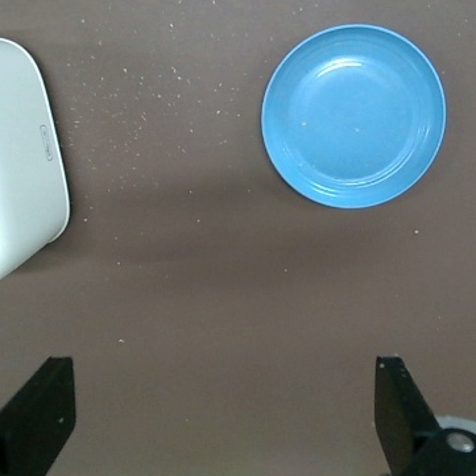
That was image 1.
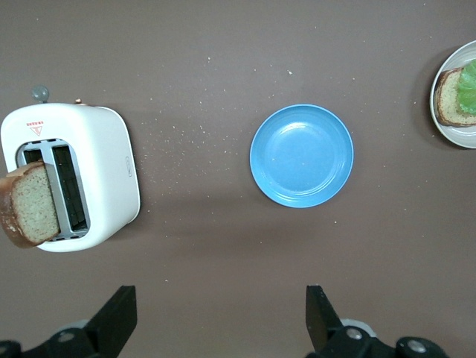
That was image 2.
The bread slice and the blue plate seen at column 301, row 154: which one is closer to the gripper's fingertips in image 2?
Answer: The bread slice
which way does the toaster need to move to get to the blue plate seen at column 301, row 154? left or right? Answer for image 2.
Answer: Right
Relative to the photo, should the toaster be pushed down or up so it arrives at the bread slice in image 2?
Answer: Down
